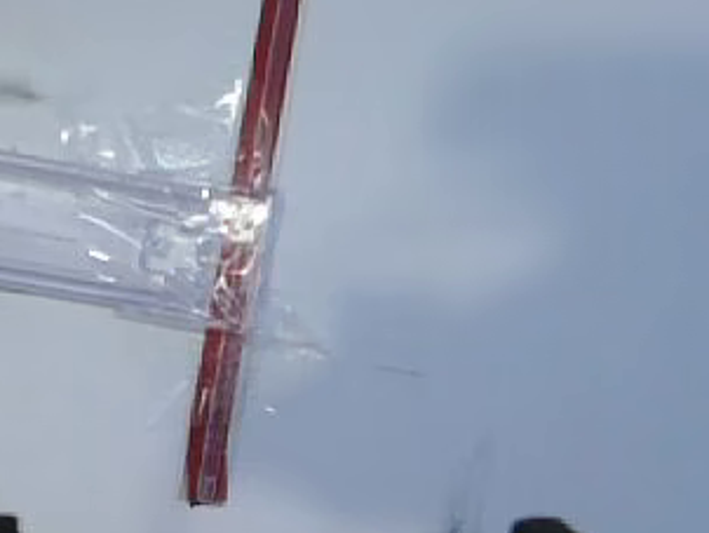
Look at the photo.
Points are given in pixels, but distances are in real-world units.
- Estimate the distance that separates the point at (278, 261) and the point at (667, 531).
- 12.7 cm
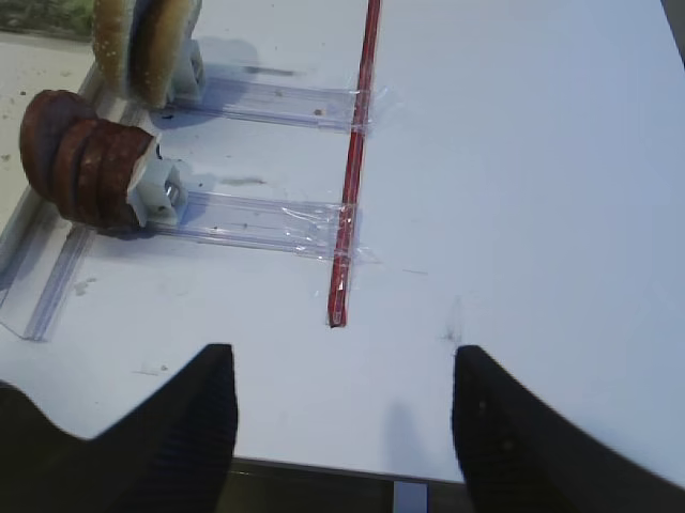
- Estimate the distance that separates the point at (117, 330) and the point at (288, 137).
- 17.5 cm
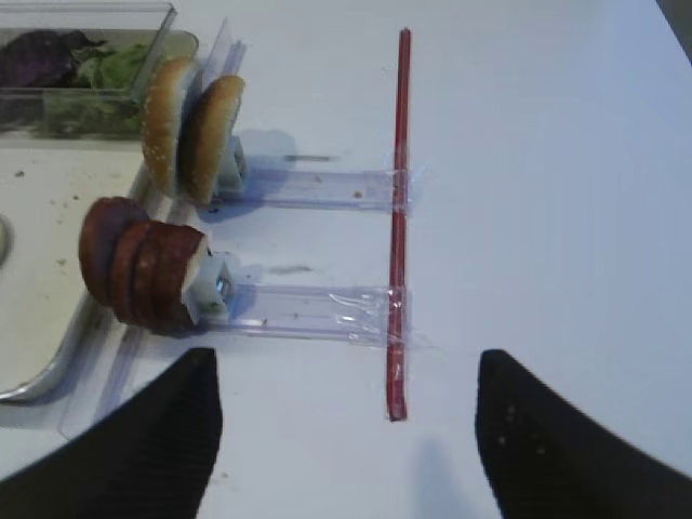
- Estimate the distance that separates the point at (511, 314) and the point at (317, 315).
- 12.4 cm
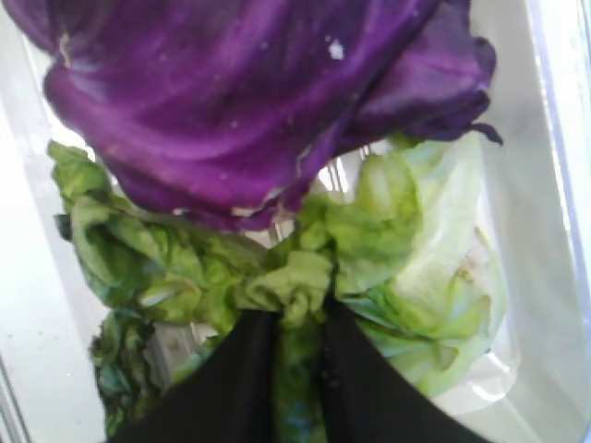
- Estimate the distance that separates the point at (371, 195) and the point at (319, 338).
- 4.0 cm
